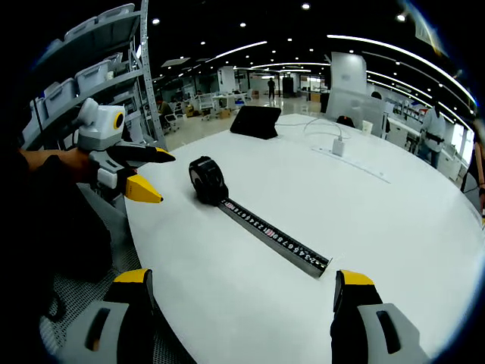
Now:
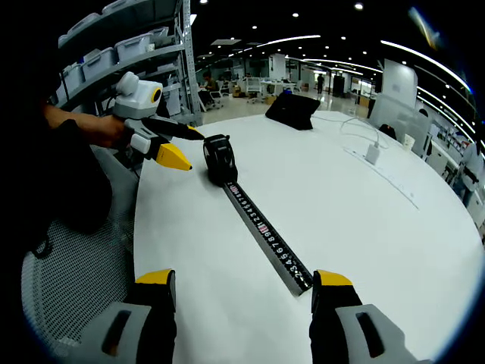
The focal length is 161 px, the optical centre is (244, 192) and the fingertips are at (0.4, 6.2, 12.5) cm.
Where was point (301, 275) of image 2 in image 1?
[316, 260]
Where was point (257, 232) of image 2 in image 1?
[266, 237]
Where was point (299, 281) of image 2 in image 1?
[316, 265]
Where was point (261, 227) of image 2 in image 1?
[267, 232]
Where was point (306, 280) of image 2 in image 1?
[321, 262]
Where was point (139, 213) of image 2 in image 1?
[140, 250]
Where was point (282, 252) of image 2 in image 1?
[293, 247]
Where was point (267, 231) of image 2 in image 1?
[274, 234]
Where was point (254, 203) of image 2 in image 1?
[253, 213]
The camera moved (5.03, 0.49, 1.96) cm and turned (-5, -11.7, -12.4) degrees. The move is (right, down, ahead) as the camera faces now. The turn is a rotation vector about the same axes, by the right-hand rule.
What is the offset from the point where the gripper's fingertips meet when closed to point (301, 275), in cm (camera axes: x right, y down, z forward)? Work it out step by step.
In image 1: (316, 260)
Lens distortion: large, but it mostly cancels out here
Corrected for the turn = (316, 260) rotated by (5, 11.7, 12.4) degrees = (339, 269)
Shift in x = 339 - 301 = 38 px
Pixels from centre = 339 - 244 = 95 px
Depth = (focal length * move right - pixels from centre * move ahead) / shift = (161 * 5.03 - 95 * 1.96) / 38 = (809.83 - 186.2) / 38 = 623.63 / 38 = 16.4 cm
Right of the camera ~ 6.8 cm
Down from the camera ~ 9.9 cm
From the fingertips = (right, down, depth) - fingertips = (6.8, 9.9, 16.4) - (0.4, 6.2, 12.5) = (6.4, 3.7, 3.9) cm
Between the fingers? no
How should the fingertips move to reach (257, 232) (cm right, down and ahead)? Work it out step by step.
In image 1: (266, 237)
Lens distortion: small
Corrected for the turn = (266, 237) rotated by (5, 11.7, 12.4) degrees = (291, 231)
Shift in x = 291 - 257 = 34 px
Pixels from centre = 291 - 244 = 47 px
Depth = (focal length * move right - pixels from centre * move ahead) / shift = (161 * 5.03 - 47 * 1.96) / 34 = (809.83 - 92.12) / 34 = 717.71 / 34 = 21.1 cm
Right of the camera = (x - centre x) * depth / focal length = (257 - 244) * 21.1 / 161 = 1.7 cm
Down from the camera = (y - centre y) * depth / focal length = (232 - 192) * 21.1 / 161 = 5.2 cm
From the fingertips = (right, down, depth) - fingertips = (1.7, 5.2, 21.1) - (0.4, 6.2, 12.5) = (1.3, -1.0, 8.6) cm
Between the fingers? no
